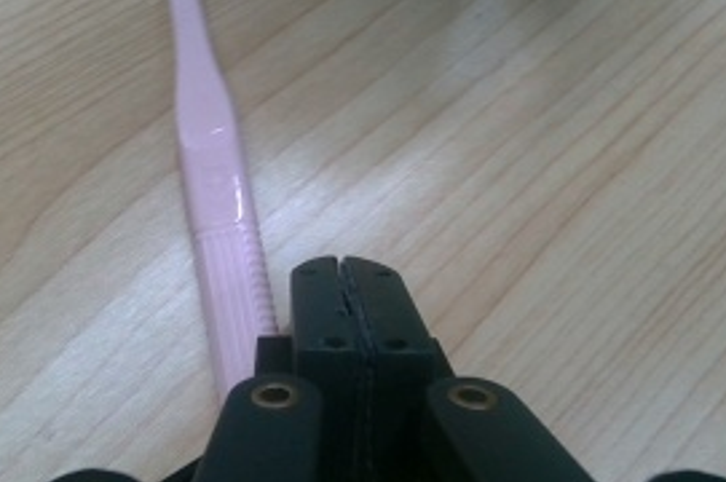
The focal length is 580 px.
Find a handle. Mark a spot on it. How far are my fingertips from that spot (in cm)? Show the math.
Where the fingertips would meet: pixel (328, 291), depth ~ 10.8 cm
Handle: pixel (221, 247), depth ~ 11.4 cm
Ahead = object depth - fingertip depth = 11.4 - 10.8 = 0.6 cm
Right of the fingertips ~ -2.1 cm
Down from the fingertips ~ -0.9 cm
Straight-line distance = sqrt(ahead**2 + right**2 + down**2) = sqrt(0.6**2 + (-2.1)**2 + (-0.9)**2) = 2.4 cm
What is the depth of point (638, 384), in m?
0.122
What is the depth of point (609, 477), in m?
0.116
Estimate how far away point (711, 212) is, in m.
0.134
